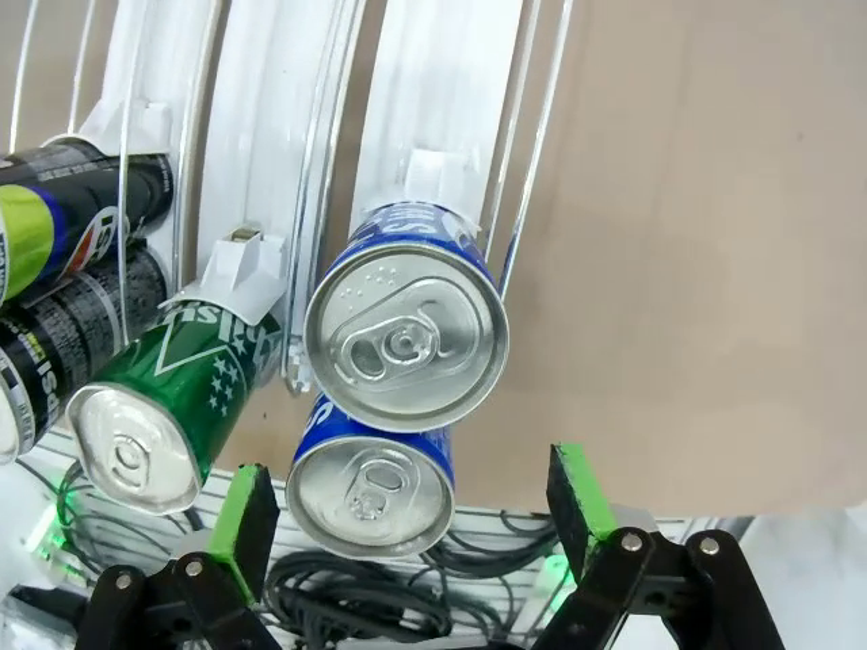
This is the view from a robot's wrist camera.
<question>Would a coin placed midway between the blue-and-white can seen at (369, 490) and the green can seen at (155, 419) be on the left of the green can seen at (155, 419) in the photo?</question>
<answer>no</answer>
<question>If the green can seen at (155, 419) stays put and the blue-and-white can seen at (369, 490) is nudged so they touch, which way is the blue-and-white can seen at (369, 490) nudged, left or right, as the camera sees it?</question>
<answer>left</answer>
